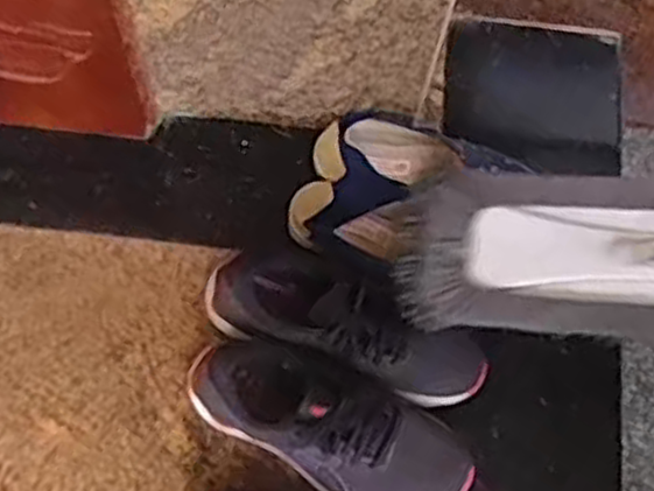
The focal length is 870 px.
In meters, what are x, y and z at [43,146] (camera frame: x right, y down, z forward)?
(-0.312, -0.109, 0.949)

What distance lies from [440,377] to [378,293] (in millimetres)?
100

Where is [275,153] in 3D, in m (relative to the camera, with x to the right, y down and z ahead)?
(-0.057, -0.101, 0.958)

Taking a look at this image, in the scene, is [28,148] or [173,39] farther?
[28,148]

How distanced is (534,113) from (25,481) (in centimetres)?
79.2

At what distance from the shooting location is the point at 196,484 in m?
0.823

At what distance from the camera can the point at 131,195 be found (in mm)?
928

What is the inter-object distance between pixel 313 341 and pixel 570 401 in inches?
10.79

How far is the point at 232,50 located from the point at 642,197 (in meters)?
0.394

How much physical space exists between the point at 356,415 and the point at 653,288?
26.8cm

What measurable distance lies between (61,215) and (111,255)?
7.2cm

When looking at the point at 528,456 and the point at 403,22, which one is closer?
the point at 403,22

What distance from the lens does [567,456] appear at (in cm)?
85.7

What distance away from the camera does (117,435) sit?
837mm

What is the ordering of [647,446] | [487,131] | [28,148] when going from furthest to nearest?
1. [487,131]
2. [647,446]
3. [28,148]

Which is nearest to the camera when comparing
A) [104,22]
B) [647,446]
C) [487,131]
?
[104,22]

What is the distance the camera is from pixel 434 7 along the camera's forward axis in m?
0.743

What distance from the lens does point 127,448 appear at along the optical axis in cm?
83.4

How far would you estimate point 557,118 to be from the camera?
1.201 m

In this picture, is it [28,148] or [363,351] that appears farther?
[28,148]

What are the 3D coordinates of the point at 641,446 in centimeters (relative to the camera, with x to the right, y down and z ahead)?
(39.2, 25.0, 109.0)

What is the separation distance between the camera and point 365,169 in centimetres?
91.5

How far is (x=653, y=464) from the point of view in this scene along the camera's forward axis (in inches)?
42.59
